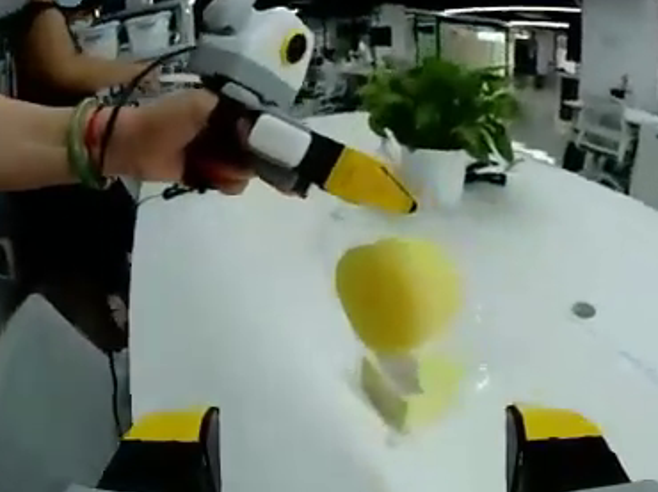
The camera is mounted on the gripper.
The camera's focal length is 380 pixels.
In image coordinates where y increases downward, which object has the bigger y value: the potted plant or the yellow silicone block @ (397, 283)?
the yellow silicone block
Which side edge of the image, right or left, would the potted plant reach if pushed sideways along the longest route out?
left
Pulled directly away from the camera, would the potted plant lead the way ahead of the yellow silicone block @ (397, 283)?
yes
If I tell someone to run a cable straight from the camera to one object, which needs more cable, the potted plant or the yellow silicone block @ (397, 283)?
the potted plant
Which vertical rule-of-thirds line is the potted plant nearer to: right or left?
right
